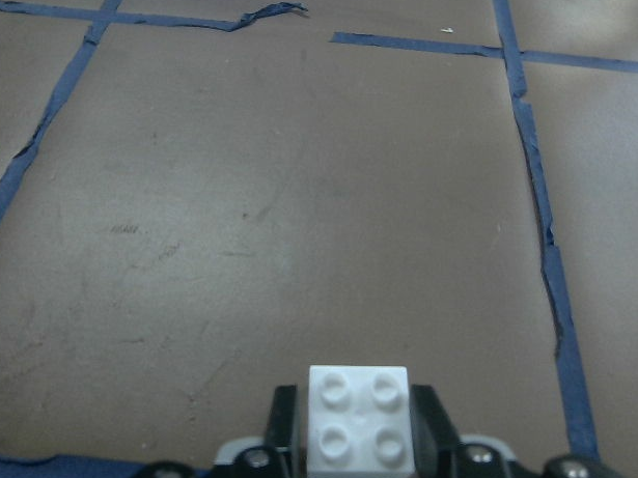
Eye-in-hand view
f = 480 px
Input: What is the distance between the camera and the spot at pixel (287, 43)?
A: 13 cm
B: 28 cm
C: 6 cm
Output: B
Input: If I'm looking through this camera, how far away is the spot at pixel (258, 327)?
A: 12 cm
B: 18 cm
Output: B
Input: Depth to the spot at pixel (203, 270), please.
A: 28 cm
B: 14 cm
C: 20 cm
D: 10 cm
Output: C
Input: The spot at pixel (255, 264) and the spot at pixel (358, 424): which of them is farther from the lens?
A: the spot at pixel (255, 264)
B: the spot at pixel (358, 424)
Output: A
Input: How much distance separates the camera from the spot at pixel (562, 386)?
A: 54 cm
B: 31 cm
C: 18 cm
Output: C
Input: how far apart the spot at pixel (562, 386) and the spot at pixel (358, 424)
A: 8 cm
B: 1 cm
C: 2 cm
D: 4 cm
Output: A
